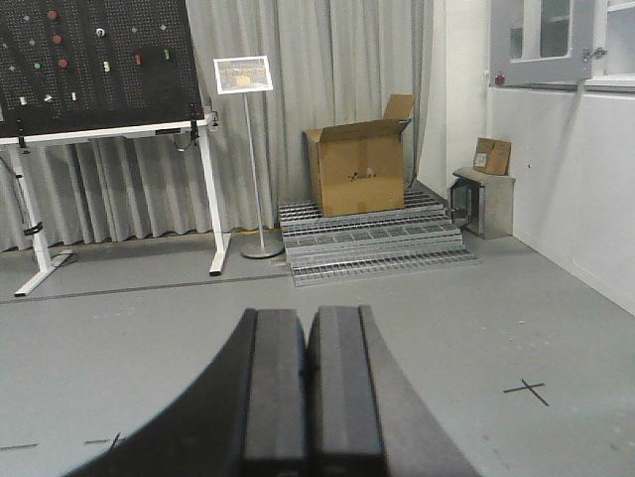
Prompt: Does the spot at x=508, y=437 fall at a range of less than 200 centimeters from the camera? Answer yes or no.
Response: Yes

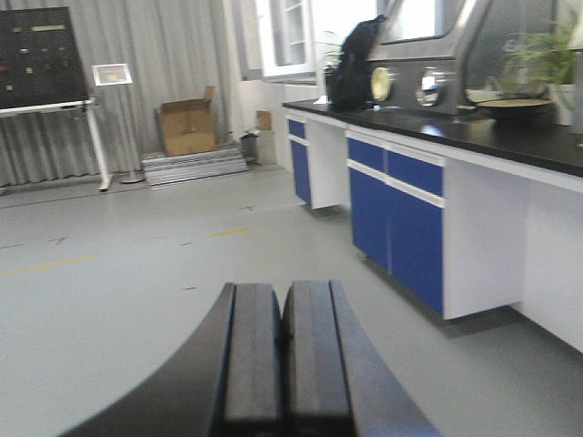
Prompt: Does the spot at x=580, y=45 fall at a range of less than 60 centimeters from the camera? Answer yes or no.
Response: No

